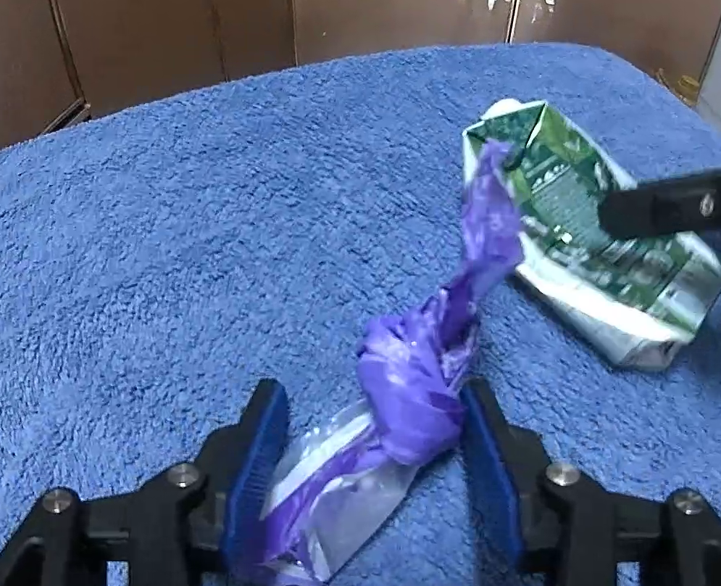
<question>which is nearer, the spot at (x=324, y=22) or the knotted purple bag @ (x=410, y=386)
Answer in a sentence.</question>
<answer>Between the knotted purple bag @ (x=410, y=386) and the spot at (x=324, y=22), the nearer to the camera turns out to be the knotted purple bag @ (x=410, y=386).</answer>
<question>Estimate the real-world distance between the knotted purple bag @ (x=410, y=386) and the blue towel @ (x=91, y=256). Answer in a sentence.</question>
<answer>Going straight from the knotted purple bag @ (x=410, y=386) to the blue towel @ (x=91, y=256) covers 14.5 cm.</answer>
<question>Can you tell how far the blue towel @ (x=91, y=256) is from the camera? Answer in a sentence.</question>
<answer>The camera is separated from the blue towel @ (x=91, y=256) by 16.3 cm.</answer>
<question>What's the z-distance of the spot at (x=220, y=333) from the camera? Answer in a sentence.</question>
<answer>The z-distance from the camera to the spot at (x=220, y=333) is 14.4 cm.</answer>
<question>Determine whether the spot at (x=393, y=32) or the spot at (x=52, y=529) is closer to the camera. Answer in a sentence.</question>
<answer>Between the spot at (x=393, y=32) and the spot at (x=52, y=529), the one more in the foreground is the spot at (x=52, y=529).</answer>
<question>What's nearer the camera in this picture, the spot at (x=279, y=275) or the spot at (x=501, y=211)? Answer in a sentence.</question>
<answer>Of the two, the spot at (x=279, y=275) and the spot at (x=501, y=211), the one nearest the camera is the spot at (x=501, y=211).</answer>
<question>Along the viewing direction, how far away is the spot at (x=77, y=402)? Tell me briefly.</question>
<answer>The spot at (x=77, y=402) is at a depth of 12.5 cm.</answer>
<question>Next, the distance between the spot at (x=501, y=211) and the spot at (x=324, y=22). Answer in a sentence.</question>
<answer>From the spot at (x=501, y=211) to the spot at (x=324, y=22) it is 87.6 cm.</answer>
